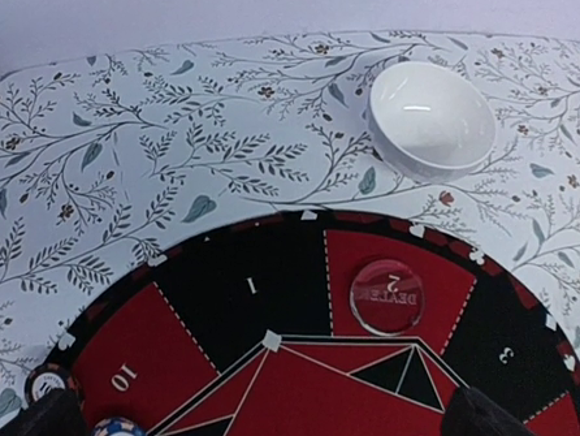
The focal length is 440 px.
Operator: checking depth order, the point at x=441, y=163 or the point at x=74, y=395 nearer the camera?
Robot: The point at x=74, y=395
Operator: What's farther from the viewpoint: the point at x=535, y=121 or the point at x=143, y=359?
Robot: The point at x=535, y=121
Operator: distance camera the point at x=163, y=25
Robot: 41.9 centimeters
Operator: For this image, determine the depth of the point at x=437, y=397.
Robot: 30.7 centimeters
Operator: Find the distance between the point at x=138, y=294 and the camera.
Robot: 32.0 centimeters
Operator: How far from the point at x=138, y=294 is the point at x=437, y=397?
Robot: 24.0 centimeters
